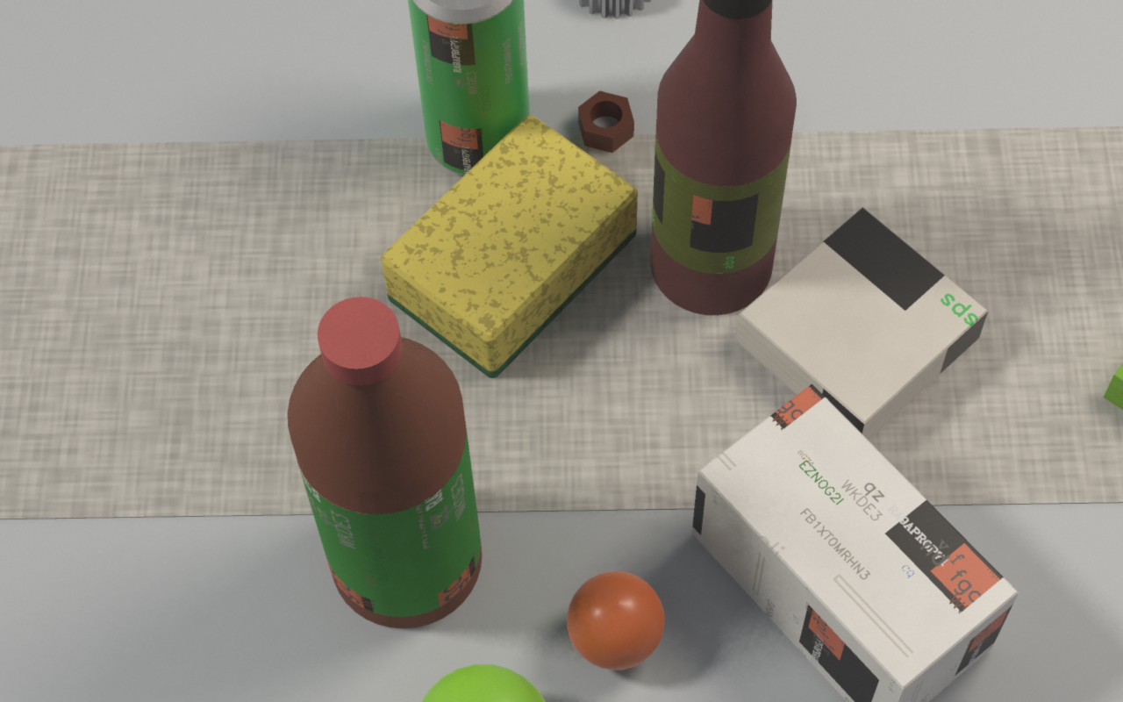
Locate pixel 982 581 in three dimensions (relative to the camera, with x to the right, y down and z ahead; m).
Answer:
(0.175, 0.096, 0.862)

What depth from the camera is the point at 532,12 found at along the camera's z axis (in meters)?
1.091

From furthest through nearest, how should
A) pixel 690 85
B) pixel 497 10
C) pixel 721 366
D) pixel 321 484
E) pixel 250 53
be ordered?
1. pixel 250 53
2. pixel 721 366
3. pixel 497 10
4. pixel 690 85
5. pixel 321 484

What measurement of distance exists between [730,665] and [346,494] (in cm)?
21.3

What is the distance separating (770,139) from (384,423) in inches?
8.62

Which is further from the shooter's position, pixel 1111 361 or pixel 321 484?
pixel 1111 361

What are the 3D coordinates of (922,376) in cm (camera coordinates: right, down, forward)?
(16.7, 1.2, 96.1)

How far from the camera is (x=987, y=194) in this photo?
1.032m

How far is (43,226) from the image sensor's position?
1.032m

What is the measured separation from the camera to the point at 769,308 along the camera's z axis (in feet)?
3.187

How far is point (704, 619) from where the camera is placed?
3.052 ft

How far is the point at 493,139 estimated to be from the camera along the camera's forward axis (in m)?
1.010

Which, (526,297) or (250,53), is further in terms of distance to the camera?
(250,53)

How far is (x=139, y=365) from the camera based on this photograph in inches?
39.14

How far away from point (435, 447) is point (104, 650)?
0.224 meters

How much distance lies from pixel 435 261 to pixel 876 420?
21.7cm

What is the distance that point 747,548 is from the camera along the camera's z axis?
35.29 inches
